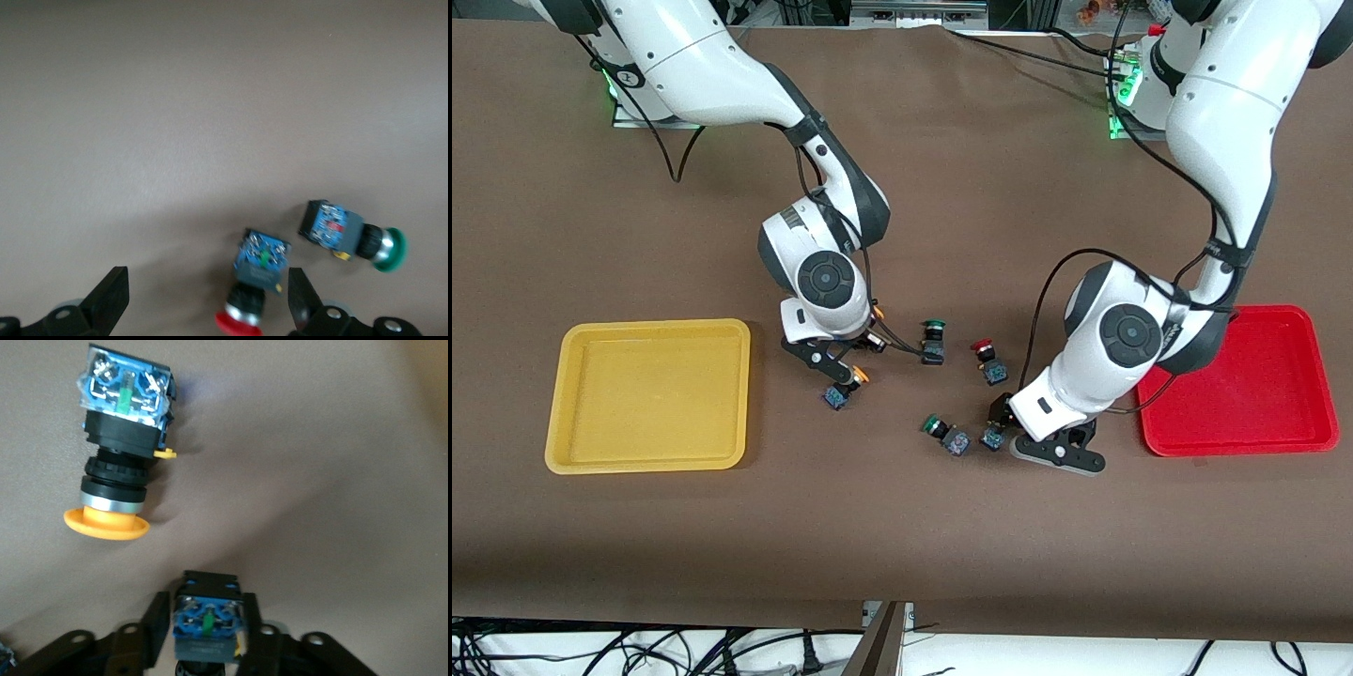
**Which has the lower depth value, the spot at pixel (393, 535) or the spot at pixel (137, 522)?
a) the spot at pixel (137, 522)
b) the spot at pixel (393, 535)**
a)

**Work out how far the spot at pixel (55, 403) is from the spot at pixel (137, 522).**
3 inches

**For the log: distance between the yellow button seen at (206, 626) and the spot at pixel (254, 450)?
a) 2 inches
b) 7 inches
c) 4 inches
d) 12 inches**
c)

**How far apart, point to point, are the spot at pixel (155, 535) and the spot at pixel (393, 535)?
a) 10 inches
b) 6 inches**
b)

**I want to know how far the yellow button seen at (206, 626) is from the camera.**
6 inches

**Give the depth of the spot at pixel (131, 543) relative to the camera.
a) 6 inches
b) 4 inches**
a)

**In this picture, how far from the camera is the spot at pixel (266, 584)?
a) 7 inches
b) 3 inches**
a)

